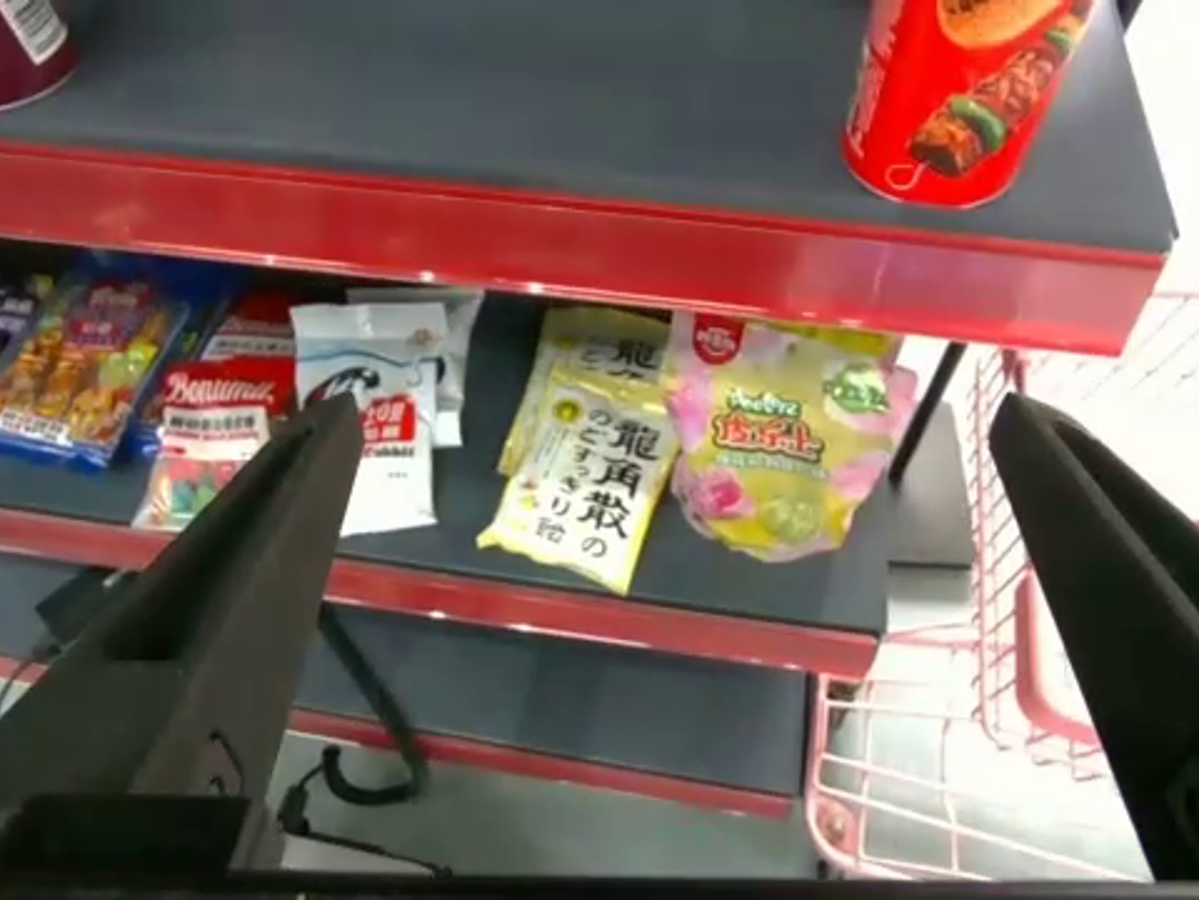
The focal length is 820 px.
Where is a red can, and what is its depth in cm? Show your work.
Position in the image: (965, 58)
Edge pixels: (861, 71), (1044, 111)
Span in the image = sqrt((1044 - 861)**2 + (111 - 71)**2) = 187 px
True span ~ 5.9 cm
Depth = focal length * true span / span in the image = 820 * 5.9 / 187 = 25.9 cm
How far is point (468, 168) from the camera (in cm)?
31.4
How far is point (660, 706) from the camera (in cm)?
101.2
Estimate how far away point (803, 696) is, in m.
1.01
